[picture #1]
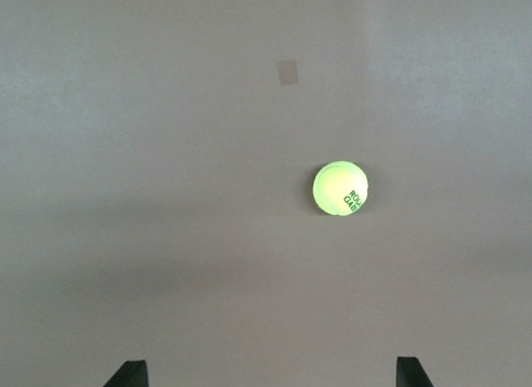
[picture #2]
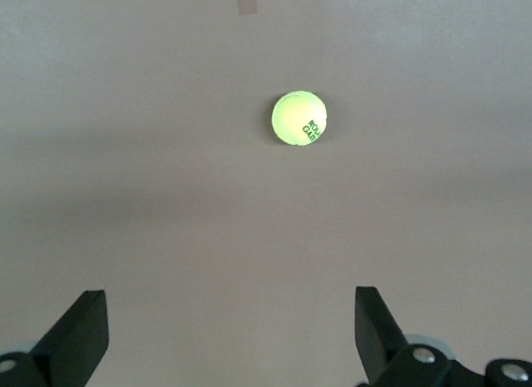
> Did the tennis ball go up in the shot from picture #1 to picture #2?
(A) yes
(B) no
(A) yes
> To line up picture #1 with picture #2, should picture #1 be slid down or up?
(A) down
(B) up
(B) up
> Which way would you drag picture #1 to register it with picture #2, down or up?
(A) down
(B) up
(B) up
